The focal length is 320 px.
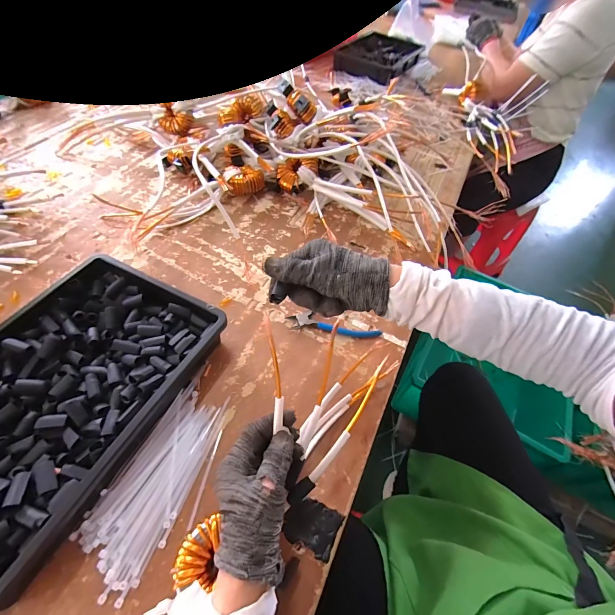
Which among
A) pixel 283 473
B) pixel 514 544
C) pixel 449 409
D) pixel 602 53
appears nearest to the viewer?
pixel 283 473

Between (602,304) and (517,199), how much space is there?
0.50m

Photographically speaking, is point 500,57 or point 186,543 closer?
point 186,543

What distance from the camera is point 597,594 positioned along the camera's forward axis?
1.199 ft

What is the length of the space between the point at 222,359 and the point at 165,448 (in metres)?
0.14

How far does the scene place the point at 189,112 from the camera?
0.72m

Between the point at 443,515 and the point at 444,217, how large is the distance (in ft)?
1.86

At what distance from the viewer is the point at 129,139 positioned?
31.38 inches

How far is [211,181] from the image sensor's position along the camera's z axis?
2.271 feet

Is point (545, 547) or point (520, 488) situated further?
point (520, 488)

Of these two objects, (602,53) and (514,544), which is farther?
(602,53)

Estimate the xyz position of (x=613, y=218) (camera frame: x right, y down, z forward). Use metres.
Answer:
(1.923, -0.559, 2.004)

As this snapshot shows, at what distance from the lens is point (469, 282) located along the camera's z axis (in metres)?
0.31

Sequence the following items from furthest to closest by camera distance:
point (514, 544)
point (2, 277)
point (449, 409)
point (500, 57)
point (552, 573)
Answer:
point (500, 57), point (449, 409), point (2, 277), point (514, 544), point (552, 573)

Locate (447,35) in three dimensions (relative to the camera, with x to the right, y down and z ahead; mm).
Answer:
(631, -1228, 1439)

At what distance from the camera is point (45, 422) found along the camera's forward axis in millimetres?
367

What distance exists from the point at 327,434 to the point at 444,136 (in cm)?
93.9

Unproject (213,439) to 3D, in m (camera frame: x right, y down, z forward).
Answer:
(-0.120, 0.168, 0.408)

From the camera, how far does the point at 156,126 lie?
0.76 metres

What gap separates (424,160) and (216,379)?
786mm

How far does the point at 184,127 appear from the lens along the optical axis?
2.373ft

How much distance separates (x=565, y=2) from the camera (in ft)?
3.15

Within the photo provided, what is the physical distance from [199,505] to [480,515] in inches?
16.35
